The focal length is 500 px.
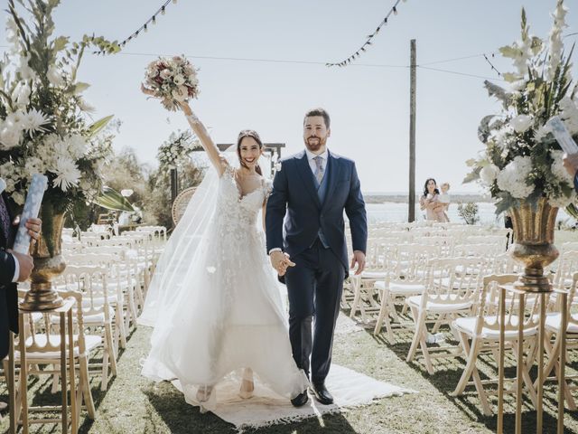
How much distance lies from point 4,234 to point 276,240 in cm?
203

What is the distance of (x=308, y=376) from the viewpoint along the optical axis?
4207 mm

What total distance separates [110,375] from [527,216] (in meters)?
3.86

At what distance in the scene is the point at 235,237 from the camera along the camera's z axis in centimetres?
420

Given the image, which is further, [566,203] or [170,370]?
[170,370]

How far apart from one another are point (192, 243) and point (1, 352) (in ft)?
8.22

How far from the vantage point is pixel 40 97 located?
2.54m

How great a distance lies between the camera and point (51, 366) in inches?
202

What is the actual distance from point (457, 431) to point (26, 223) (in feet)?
9.96

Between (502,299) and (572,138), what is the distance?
953 millimetres

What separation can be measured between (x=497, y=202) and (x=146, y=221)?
23.8 metres

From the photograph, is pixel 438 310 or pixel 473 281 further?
pixel 473 281

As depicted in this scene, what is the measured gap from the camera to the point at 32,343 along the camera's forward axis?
12.0 ft

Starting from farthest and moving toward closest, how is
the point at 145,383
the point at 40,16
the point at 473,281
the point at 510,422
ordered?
the point at 473,281, the point at 145,383, the point at 510,422, the point at 40,16

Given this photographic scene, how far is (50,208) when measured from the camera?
2578 millimetres

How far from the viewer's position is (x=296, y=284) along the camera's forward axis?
12.9 ft

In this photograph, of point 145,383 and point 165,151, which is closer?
point 145,383

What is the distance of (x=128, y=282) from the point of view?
574cm

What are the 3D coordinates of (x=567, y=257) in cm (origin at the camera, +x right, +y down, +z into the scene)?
(269, 39, 487)

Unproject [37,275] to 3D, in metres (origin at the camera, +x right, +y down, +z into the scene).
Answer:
(-1.27, 0.30, 2.55)

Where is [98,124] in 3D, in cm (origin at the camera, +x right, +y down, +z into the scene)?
(-104, -51, 276)

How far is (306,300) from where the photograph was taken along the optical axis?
3926 mm

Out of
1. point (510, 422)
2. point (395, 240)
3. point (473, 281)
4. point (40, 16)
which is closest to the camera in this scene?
point (40, 16)
